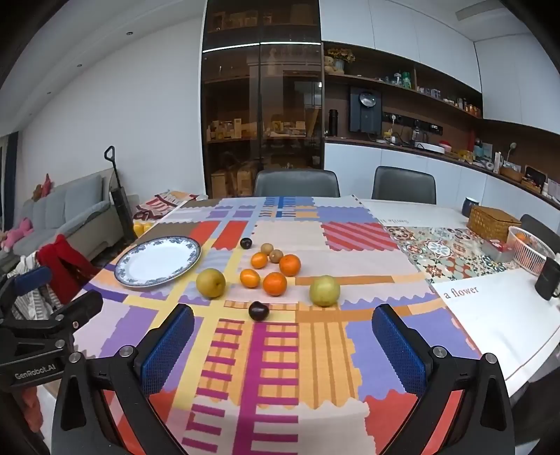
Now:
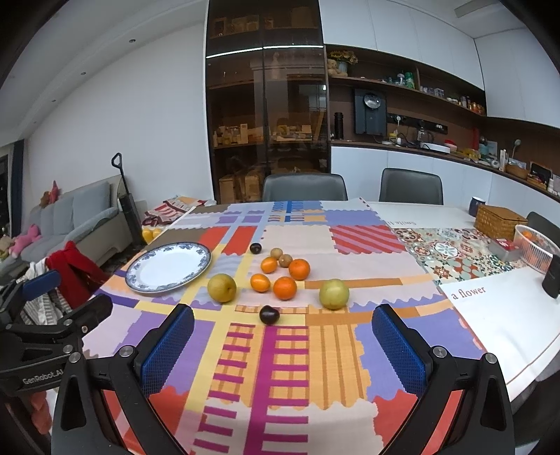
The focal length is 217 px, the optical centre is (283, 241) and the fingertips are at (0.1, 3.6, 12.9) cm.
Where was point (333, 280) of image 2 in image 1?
[324, 277]
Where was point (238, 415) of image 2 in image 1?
[226, 414]
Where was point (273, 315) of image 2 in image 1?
[262, 311]
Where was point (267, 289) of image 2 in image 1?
[256, 285]
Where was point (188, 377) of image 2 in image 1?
[176, 374]
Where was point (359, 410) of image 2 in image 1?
[350, 409]
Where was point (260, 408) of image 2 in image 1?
[249, 406]
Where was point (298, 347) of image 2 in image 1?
[288, 344]
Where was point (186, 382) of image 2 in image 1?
[174, 380]
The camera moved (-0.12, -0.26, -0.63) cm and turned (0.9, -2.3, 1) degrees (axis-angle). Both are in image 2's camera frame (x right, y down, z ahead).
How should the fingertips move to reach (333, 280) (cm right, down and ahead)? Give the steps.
Same point in image 1: (324, 277)
Lens distortion: small
With the camera's turn undone = (324, 277) rotated by (-0.9, 2.3, -1) degrees = (334, 280)
Disparity in x = 334 - 333 = 1 px, too small to triangulate
Estimated depth ≈ 33.0 cm
Right of the camera ≈ 7.8 cm
Down from the camera ≈ 6.2 cm
Offset = (right, down, depth) - fingertips = (7.8, 6.2, 33.0) - (0.1, 3.6, 12.9) = (7.7, 2.6, 20.1) cm
Is that point where the fingertips would close? no
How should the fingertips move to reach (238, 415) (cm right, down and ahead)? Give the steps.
Same point in image 1: (226, 414)
Lens distortion: too large to triangulate
Estimated depth ≈ 17.6 cm
Right of the camera ≈ -5.0 cm
Down from the camera ≈ 19.2 cm
Offset = (right, down, depth) - fingertips = (-5.0, 19.2, 17.6) - (0.1, 3.6, 12.9) = (-5.1, 15.6, 4.7) cm
Is that point where the fingertips would close? no
